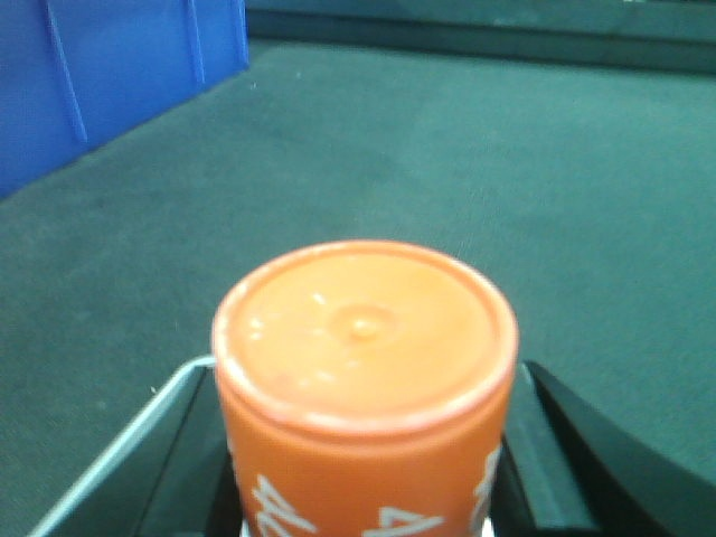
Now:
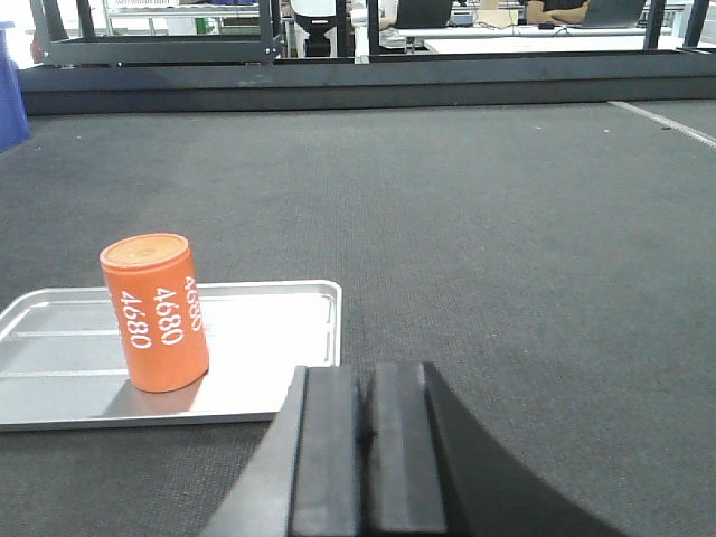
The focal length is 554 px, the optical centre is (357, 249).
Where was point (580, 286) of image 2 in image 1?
out of view
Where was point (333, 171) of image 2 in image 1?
[633, 184]
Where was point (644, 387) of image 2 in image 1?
out of view
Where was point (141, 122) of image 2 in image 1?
[368, 61]
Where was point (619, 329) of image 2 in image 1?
out of view
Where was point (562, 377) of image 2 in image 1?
out of view
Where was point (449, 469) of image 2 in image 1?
on the gripper
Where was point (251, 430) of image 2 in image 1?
out of view
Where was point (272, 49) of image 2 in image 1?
out of view
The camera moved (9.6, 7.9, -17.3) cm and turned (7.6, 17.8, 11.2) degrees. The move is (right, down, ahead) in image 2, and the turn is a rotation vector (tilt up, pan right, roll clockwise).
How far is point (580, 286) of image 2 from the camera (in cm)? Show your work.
Match in image 1: out of view, so can't triangulate
Depth ~ 41.8 cm
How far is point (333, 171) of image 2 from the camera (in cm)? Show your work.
Match in image 1: (633, 184)
Lens distortion: small
Without the rotation = (633, 184) rotated by (-7.6, -17.8, -11.2) degrees = (432, 229)
Shift in x = 432 - 333 = 99 px
Pixels from centre = 432 - 357 = 75 px
Depth = (focal length * move right - pixels from centre * move ahead) / shift = (554 * 9.6 - 75 * (-17.3)) / 99 = (5318.4 - (-1297.5)) / 99 = 6615.9 / 99 = 66.8 cm
